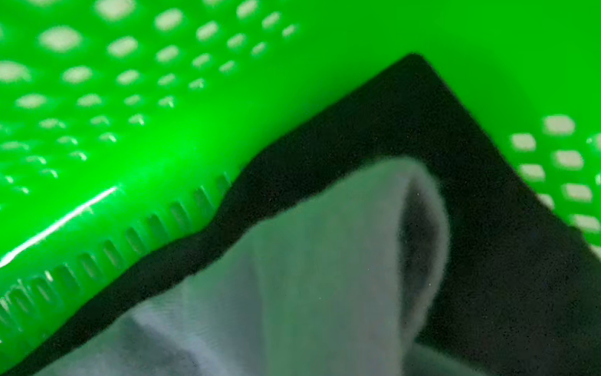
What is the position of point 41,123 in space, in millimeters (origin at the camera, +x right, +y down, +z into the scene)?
(-52, -11, 109)

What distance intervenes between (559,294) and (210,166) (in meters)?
0.091

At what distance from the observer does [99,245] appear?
0.447 feet

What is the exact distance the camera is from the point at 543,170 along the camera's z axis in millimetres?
117

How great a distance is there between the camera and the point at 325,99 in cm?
12.7

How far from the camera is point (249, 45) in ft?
0.369

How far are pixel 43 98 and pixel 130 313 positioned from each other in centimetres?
4.1

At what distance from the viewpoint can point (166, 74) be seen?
111 millimetres

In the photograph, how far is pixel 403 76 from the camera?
0.122m

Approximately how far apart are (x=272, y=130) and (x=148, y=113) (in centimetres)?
2.9

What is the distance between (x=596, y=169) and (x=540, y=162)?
0.013 m

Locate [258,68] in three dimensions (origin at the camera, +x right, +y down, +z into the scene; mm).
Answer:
(-9, -23, 118)

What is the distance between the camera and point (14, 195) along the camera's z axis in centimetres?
12.8

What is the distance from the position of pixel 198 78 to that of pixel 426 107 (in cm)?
5.1

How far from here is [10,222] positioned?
0.434 ft

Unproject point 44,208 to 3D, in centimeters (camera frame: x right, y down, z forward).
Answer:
(-6.4, 0.6, 13.2)

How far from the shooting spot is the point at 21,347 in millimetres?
135
